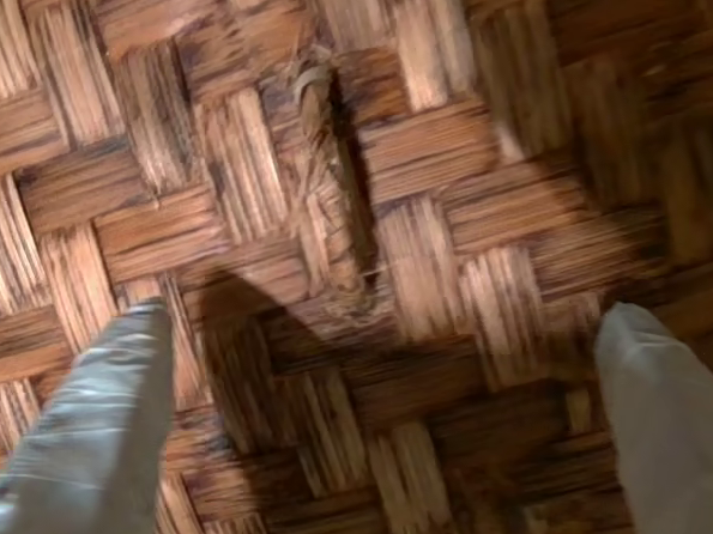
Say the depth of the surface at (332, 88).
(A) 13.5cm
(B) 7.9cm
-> A
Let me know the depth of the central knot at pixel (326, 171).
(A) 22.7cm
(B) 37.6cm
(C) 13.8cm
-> C
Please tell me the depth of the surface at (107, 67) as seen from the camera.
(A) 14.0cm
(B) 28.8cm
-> A
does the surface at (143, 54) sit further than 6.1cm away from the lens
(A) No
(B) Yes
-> B
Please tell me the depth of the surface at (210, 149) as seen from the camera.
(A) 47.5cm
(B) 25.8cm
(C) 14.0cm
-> C
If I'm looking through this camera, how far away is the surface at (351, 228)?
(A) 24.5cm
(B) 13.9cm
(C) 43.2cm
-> B
